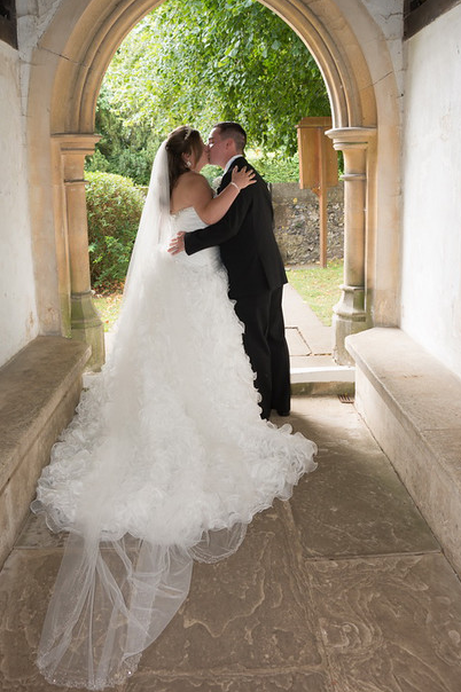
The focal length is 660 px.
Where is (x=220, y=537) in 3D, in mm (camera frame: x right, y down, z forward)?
(-40, 782, 2779)

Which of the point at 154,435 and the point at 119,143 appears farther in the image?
the point at 119,143

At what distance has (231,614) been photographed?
2377 mm

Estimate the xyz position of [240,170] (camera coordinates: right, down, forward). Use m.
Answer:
(0.05, -0.97, 3.57)

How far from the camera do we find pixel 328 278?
31.4 ft

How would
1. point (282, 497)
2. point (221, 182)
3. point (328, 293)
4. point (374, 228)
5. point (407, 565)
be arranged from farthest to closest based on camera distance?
point (328, 293) > point (374, 228) > point (221, 182) > point (282, 497) > point (407, 565)

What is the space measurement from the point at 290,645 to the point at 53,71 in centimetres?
351

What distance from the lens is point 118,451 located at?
3.08m

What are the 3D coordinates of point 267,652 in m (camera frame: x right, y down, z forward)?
(0.12, 0.98, 2.21)

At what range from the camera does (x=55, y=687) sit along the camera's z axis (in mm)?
2062

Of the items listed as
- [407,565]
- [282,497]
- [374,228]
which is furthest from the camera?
[374,228]

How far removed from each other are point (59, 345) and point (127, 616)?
7.14ft

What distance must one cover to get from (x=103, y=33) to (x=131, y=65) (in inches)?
343

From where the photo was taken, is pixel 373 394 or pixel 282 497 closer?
pixel 282 497

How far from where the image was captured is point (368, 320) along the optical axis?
4638mm

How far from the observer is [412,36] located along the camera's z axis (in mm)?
3915

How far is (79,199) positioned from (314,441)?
229cm

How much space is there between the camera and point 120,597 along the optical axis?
7.72 ft

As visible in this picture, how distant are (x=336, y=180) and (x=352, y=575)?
5301mm

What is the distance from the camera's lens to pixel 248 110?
8.55 m

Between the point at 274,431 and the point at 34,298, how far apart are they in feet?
6.25

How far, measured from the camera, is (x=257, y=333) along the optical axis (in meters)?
3.86

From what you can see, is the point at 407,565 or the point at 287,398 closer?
the point at 407,565
